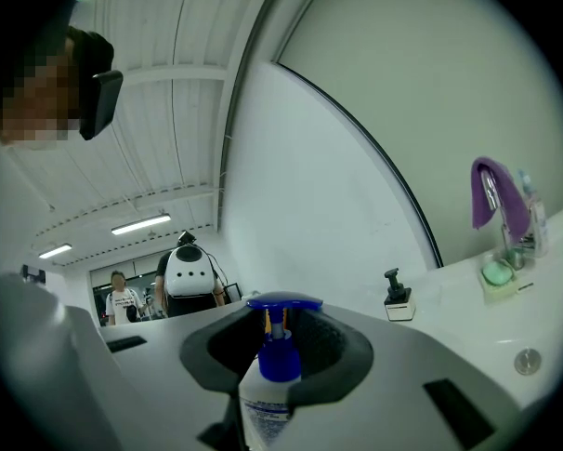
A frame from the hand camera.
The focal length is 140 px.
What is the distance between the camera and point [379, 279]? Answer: 41.8 centimeters
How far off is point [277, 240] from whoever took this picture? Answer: 92.1 centimeters
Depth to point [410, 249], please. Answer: 33.7 centimeters
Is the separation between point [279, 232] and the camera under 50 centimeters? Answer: no
